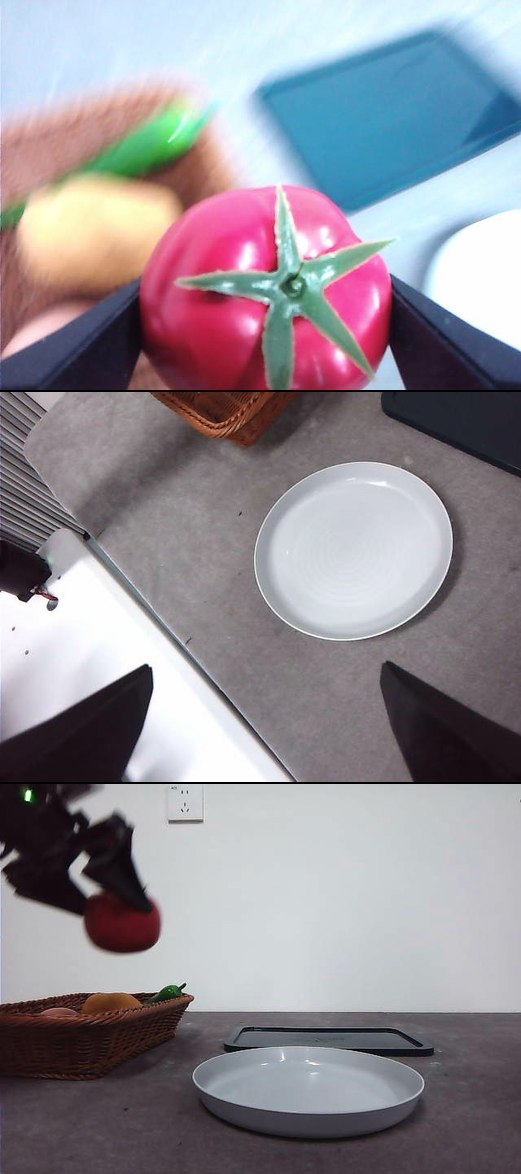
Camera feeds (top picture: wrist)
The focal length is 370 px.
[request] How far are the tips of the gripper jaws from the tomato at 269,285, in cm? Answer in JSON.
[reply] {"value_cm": 2.5}
